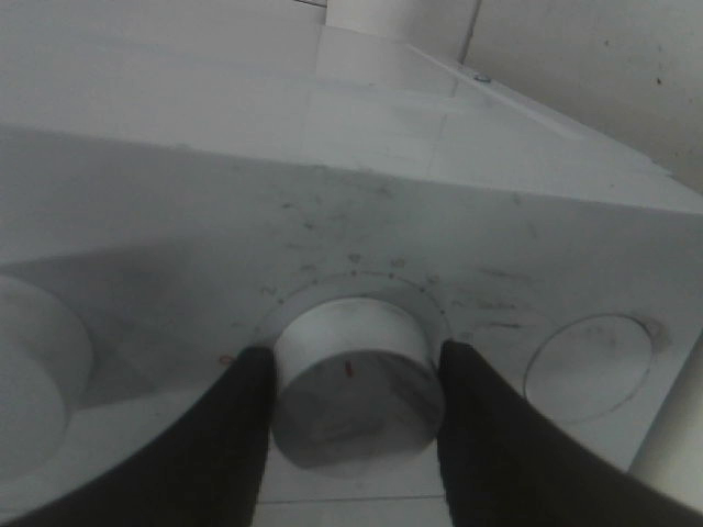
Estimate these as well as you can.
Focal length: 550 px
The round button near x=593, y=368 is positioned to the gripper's right.
